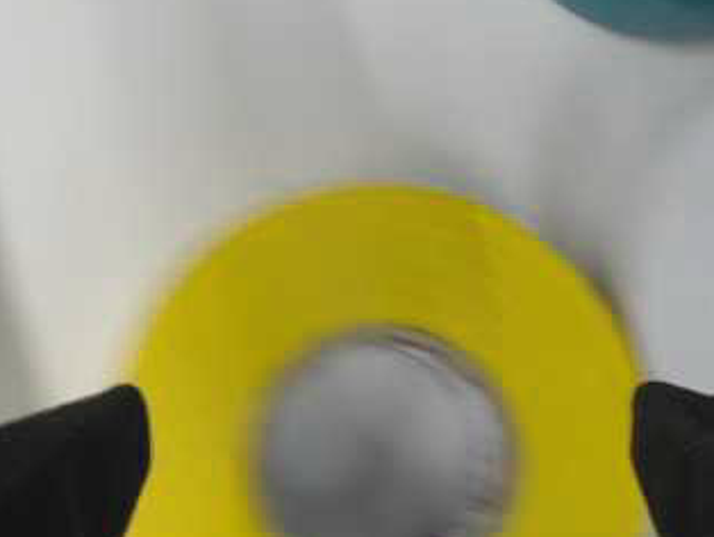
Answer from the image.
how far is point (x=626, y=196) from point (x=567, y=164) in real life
Close to 1.0 centimeters.
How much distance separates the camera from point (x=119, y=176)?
Approximately 20.9 centimeters.
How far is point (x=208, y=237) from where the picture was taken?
Roughly 21.0 centimeters from the viewpoint.
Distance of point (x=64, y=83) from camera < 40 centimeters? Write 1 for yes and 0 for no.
1
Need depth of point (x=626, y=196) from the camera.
That's 21.6 centimeters.
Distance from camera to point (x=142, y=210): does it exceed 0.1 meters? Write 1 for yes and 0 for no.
1
